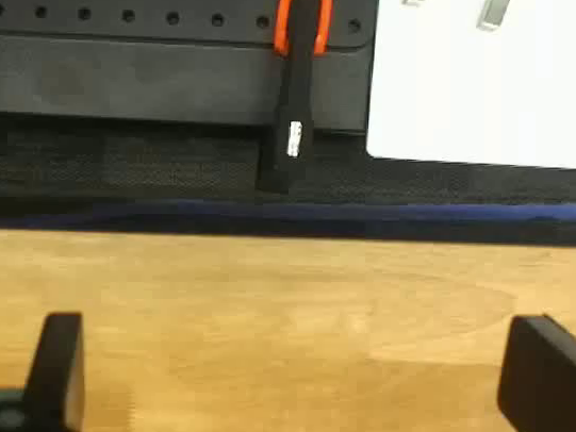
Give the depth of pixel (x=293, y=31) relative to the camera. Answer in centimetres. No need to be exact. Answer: about 45 centimetres
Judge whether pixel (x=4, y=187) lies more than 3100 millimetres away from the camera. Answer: no
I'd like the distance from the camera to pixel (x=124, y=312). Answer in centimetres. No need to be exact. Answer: about 47 centimetres
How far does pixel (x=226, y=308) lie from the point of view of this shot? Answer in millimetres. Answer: about 476 millimetres
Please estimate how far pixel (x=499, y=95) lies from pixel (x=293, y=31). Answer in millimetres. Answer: about 126 millimetres
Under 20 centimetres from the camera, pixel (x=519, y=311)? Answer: no
